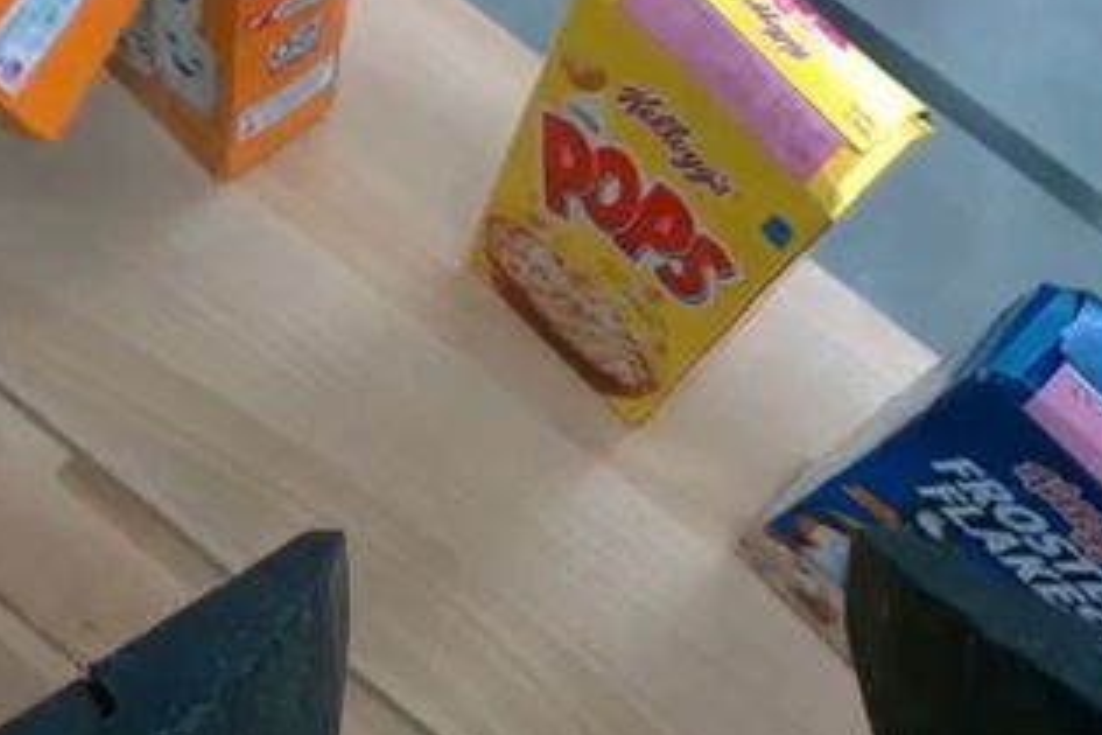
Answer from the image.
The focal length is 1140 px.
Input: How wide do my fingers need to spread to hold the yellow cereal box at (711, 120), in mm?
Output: 72 mm
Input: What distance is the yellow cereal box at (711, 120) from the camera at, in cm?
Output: 23.7 cm
